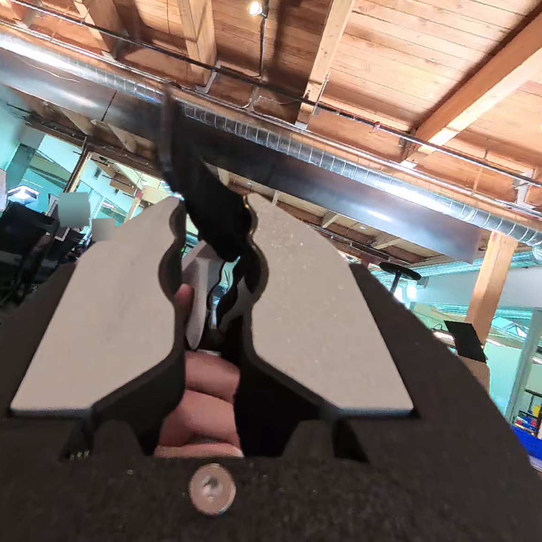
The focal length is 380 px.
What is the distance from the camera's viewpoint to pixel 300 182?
451.5cm

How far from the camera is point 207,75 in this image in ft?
12.967

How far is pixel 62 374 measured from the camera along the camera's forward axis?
0.214ft

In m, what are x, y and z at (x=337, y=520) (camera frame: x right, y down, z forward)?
(0.007, 0.030, 0.052)

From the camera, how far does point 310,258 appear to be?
0.322 feet

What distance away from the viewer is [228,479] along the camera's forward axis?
54mm

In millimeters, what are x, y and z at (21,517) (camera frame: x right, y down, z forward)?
(-31, 30, 46)

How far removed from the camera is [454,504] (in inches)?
2.33

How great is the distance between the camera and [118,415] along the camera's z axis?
0.064 m

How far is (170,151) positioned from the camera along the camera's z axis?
9.6 centimetres

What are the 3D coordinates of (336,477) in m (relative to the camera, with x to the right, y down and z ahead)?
(0.008, 0.027, 0.056)

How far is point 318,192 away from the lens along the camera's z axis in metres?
4.538
